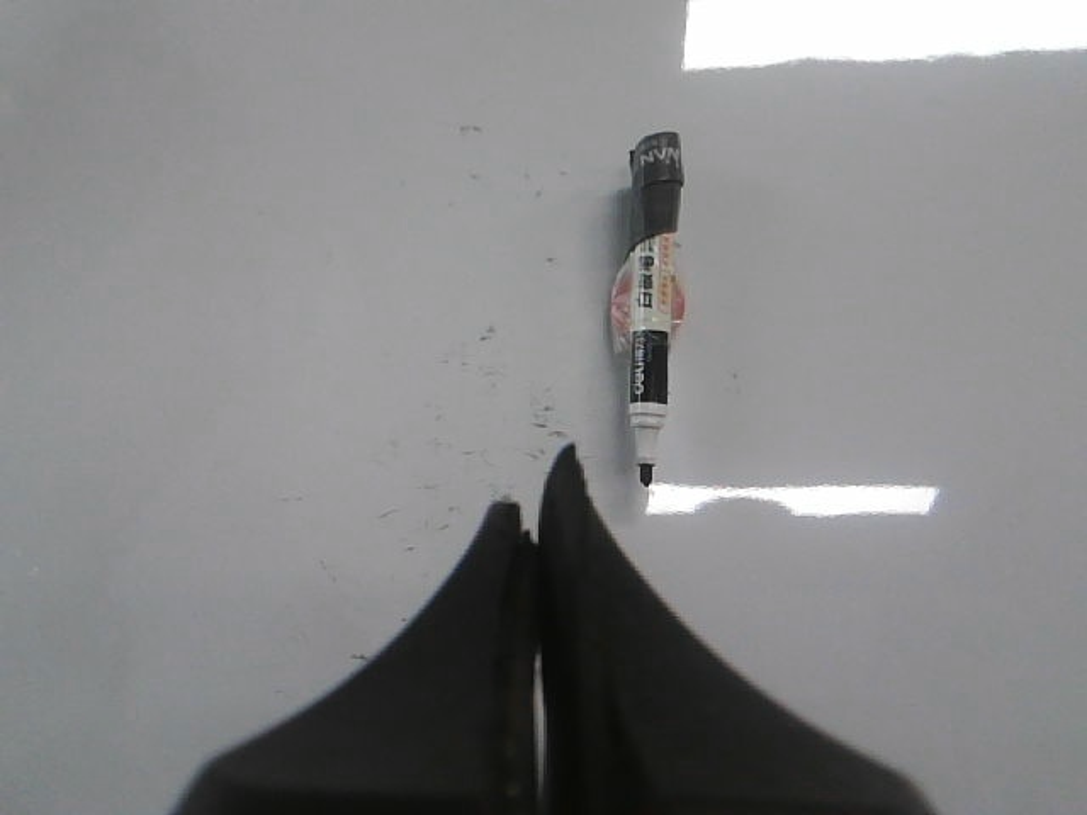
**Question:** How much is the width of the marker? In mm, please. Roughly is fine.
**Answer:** 15

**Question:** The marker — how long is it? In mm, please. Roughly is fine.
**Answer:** 137

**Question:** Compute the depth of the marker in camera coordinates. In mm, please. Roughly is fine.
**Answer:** 324

